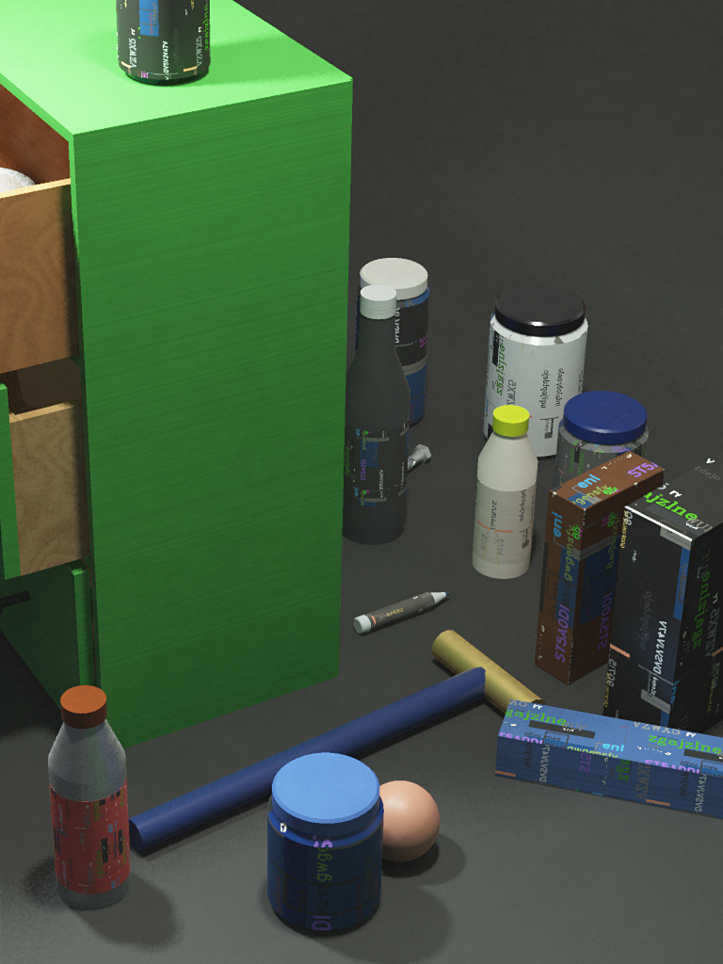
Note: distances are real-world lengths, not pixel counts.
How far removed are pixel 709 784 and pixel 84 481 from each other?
50.2cm

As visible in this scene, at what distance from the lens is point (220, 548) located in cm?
156.3

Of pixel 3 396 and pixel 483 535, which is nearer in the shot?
pixel 3 396

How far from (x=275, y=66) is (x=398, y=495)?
19.67 inches

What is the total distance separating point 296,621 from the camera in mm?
1638

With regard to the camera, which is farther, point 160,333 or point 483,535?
point 483,535

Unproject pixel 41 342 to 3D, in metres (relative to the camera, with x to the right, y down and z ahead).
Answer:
(-0.213, -0.093, 1.414)

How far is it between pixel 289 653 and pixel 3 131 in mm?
465

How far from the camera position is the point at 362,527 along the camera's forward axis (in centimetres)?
184.5

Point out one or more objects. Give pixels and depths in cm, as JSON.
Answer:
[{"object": "bottle", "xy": [505, 497], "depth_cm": 177.1}, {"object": "bolt", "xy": [418, 456], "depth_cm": 196.1}]

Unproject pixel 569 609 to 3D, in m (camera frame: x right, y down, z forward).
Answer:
(0.162, 0.100, 1.654)

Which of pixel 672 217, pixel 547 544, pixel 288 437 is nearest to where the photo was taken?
pixel 288 437

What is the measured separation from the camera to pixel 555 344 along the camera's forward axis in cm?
191.6

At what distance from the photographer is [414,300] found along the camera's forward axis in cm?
195.6

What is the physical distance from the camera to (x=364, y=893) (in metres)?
1.437

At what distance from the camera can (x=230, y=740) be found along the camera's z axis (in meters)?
1.619

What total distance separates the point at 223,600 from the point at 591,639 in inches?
11.97

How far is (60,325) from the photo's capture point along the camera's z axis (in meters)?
1.416
